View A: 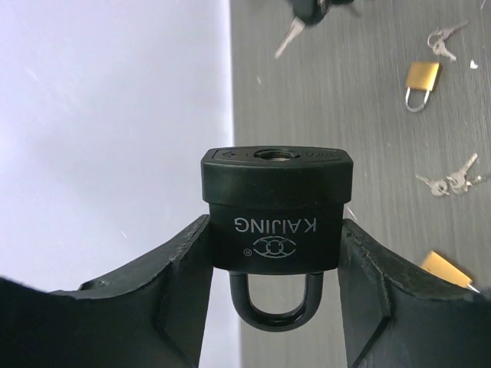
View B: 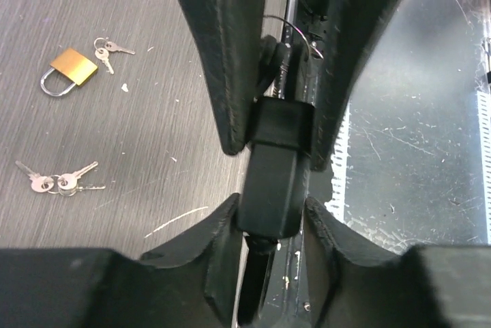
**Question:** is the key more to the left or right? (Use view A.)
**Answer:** Right.

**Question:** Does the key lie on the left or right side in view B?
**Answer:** Left.

